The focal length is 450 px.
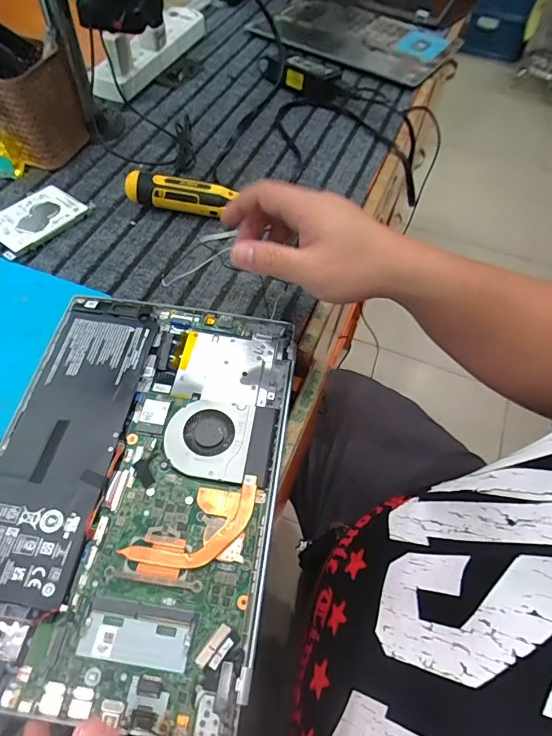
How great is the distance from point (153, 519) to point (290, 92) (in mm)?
631

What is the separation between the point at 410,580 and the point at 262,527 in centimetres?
12.1

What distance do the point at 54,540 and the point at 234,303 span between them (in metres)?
0.270

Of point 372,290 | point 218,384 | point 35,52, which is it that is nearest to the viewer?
point 372,290

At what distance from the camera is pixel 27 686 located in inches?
10.54

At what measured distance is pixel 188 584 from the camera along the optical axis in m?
0.305

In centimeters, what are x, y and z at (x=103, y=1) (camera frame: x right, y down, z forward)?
(-17.9, -37.8, 47.5)

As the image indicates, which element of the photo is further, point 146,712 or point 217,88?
point 217,88

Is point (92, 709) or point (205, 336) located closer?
point (92, 709)

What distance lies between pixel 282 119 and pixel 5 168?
367 millimetres

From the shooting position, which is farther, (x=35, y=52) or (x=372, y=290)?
(x=35, y=52)

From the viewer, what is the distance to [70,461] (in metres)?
0.344

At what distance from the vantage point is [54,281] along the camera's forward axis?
0.457 meters

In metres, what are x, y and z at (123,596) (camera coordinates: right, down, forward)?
(-0.104, 0.157, 0.299)

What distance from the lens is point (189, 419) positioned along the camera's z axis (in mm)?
370

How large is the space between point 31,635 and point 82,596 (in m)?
0.036

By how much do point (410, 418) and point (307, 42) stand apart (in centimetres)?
63.7

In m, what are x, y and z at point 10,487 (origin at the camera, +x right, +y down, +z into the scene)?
(-0.200, 0.090, 0.330)

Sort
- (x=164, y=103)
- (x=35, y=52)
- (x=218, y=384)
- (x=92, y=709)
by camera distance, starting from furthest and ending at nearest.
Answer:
(x=164, y=103) → (x=35, y=52) → (x=218, y=384) → (x=92, y=709)

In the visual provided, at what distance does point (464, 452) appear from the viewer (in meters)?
0.572

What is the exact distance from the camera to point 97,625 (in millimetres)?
288

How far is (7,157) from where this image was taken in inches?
20.74

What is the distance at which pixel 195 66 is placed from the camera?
0.713m
